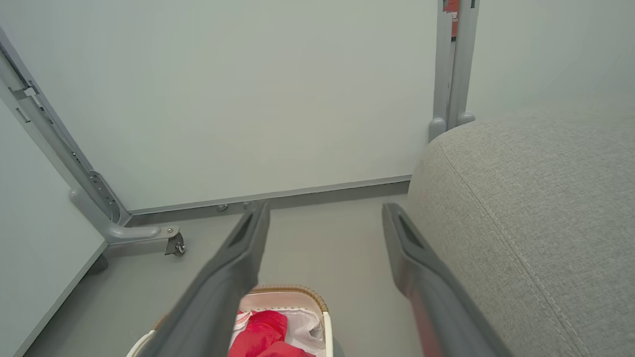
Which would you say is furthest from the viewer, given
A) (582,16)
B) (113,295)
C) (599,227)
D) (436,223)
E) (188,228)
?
(188,228)

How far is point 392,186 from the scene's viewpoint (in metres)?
0.916

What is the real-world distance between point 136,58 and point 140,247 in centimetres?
56.0

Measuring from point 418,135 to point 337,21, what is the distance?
13.25 inches

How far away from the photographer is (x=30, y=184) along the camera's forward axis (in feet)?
2.047

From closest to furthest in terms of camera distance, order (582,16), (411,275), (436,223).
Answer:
(411,275), (436,223), (582,16)

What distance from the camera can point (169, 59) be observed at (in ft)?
2.227

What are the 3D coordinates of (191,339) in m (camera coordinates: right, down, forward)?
(-0.028, 0.035, 0.058)

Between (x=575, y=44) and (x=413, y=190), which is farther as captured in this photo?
(x=575, y=44)

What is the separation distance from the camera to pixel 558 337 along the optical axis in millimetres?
190

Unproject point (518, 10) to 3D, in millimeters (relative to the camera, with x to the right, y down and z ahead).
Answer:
(421, -351, 605)

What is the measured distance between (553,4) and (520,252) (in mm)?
628

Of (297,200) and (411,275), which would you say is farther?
(297,200)

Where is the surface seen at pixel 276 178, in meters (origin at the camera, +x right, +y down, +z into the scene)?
(-0.120, 0.000, 0.836)

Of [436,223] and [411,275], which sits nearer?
[411,275]

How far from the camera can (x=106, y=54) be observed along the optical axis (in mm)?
673

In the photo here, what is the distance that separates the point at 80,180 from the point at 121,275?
30.0 cm

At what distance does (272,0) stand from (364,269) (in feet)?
2.048

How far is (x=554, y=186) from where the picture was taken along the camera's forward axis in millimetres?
280

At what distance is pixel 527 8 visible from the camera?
1.974 feet

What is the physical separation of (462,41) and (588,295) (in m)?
0.606

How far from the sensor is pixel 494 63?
2.165 feet

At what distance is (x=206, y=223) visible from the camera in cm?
93.2
